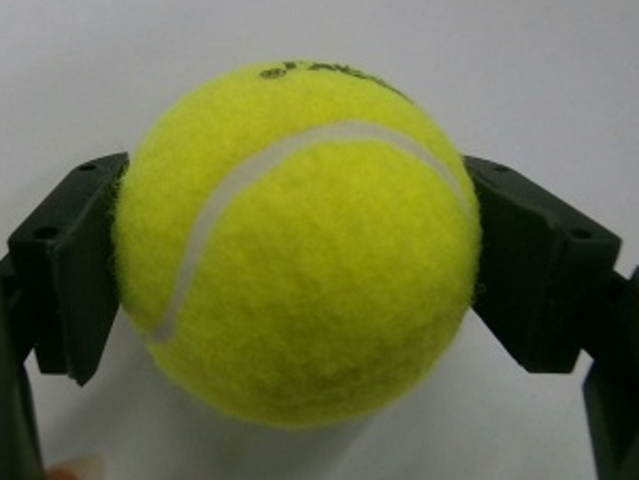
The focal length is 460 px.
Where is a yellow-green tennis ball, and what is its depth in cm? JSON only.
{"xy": [297, 231], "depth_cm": 6.5}
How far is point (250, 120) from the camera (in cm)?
7.2
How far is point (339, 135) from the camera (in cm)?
7.0
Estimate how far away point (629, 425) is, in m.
0.07
